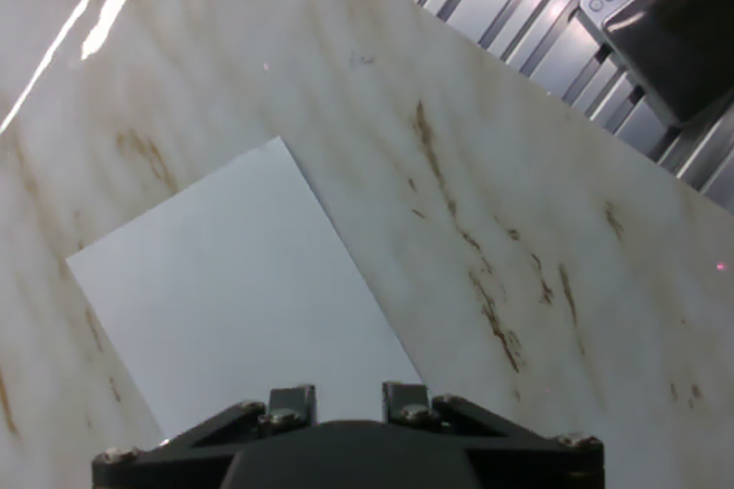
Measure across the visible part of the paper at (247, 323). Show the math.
Real span ≈ 20.7 cm
Edge pixels: (139, 386), (352, 263)
Span in pixels = √((352 − 139)² + (386 − 263)²) = 246 px
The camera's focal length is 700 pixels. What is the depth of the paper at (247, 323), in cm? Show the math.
Distance from the camera = focal length × real span / span in pixels = 700 × 20.7 / 246 = 58.9 cm
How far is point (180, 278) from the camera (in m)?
0.581
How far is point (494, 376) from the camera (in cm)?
55.9
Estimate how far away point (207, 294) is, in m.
0.579
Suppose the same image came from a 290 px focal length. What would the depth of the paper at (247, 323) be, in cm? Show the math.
Distance from the camera = focal length × real span / span in pixels = 290 × 20.7 / 246 = 24.4 cm
